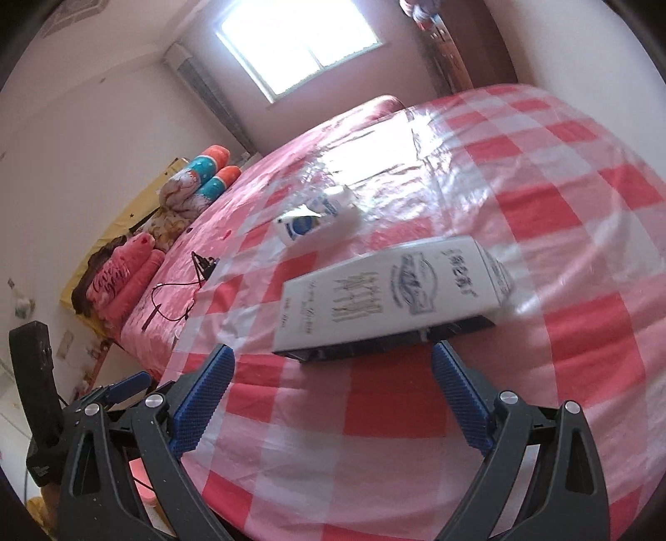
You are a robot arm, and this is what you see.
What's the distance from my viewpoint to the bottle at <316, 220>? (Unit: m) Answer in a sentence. The bottle at <316, 220> sits 0.258 m from the camera.
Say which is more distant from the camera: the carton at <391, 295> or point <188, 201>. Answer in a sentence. Of the carton at <391, 295> and point <188, 201>, the one farther from the camera is point <188, 201>.
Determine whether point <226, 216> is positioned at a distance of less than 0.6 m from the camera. No
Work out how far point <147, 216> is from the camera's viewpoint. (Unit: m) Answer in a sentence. From the viewpoint of this photo, point <147, 216> is 1.804 m away.
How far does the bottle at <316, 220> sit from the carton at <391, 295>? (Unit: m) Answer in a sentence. Measured point to point, the carton at <391, 295> and the bottle at <316, 220> are 0.149 m apart.
